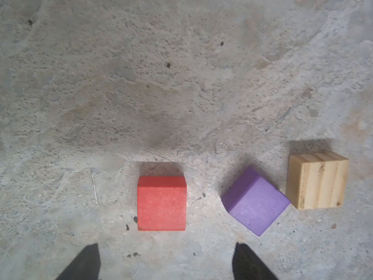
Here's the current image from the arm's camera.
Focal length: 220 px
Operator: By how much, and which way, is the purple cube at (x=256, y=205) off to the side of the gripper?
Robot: 2.3 inches right
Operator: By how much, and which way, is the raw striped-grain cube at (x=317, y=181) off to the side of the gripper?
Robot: 3.7 inches right
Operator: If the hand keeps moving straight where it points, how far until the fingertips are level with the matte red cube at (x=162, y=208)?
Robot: 1.6 inches
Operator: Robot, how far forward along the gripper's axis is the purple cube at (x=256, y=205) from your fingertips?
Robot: 1.6 inches
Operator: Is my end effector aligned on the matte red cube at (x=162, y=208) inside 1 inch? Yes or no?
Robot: yes
